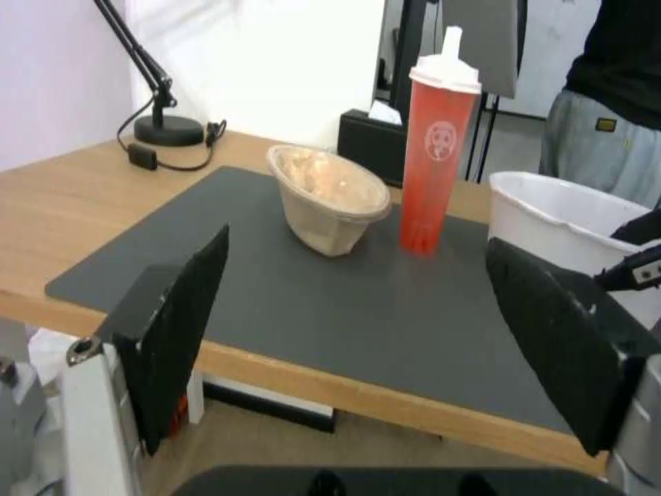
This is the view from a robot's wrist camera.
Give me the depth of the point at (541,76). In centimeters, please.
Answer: I'd say 252.4 centimeters.
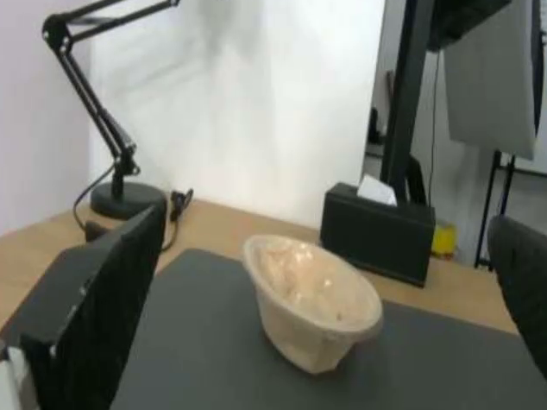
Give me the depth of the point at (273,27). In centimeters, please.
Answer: I'd say 92.9 centimeters.
